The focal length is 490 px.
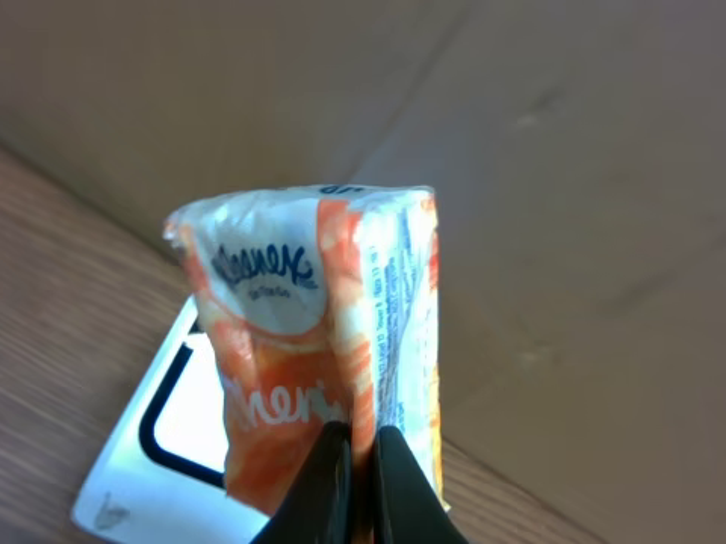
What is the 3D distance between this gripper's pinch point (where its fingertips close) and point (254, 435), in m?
0.026

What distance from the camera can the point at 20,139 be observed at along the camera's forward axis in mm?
315

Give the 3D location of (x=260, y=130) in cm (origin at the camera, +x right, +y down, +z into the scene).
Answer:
(-5.2, -7.3, 25.1)

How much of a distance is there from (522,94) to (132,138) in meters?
0.220

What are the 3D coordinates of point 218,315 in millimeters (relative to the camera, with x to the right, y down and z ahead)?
(-28, 8, 97)

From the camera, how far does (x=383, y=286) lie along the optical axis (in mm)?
85

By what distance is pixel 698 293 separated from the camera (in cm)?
22.0

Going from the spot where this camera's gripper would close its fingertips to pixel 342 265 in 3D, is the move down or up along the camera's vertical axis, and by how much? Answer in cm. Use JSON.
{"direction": "up", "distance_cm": 3.5}

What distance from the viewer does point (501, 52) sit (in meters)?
0.187

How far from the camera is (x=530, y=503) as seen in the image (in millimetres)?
359

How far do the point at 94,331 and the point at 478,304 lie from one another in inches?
8.54

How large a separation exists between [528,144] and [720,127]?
0.222ft

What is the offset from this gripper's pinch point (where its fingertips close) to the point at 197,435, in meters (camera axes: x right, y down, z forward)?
(-0.072, 0.036, 0.115)

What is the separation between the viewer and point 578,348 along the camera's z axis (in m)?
0.265

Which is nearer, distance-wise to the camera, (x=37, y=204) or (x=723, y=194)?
(x=723, y=194)

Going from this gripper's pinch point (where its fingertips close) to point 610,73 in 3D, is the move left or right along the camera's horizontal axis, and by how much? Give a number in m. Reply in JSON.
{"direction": "right", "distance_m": 0.090}

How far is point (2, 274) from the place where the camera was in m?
0.272

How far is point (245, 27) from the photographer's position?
22.1cm

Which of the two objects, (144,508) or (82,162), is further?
(82,162)

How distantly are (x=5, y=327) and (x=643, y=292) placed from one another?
324 mm

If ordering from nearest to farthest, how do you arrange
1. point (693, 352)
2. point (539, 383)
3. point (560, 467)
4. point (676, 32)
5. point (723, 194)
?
1. point (676, 32)
2. point (723, 194)
3. point (693, 352)
4. point (539, 383)
5. point (560, 467)

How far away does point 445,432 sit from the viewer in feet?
1.156

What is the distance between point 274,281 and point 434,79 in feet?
0.486

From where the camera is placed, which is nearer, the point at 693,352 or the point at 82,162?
the point at 693,352

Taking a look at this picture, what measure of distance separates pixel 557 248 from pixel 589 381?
95mm

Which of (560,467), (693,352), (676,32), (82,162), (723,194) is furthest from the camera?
(560,467)

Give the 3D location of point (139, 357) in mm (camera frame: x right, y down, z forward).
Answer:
(-129, 49, 283)
